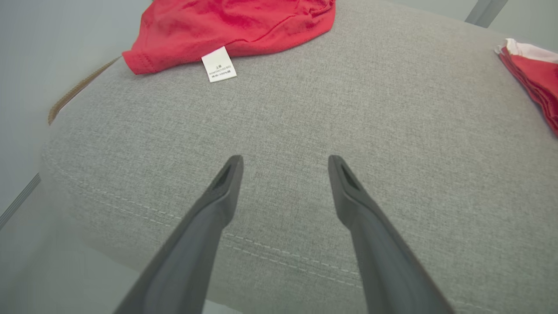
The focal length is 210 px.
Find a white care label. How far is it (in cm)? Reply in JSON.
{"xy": [216, 60], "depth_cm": 20.6}
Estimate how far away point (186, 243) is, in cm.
6.3
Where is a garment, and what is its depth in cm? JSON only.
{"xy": [262, 26], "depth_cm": 22.4}
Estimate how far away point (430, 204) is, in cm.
15.2
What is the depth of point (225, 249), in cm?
15.0
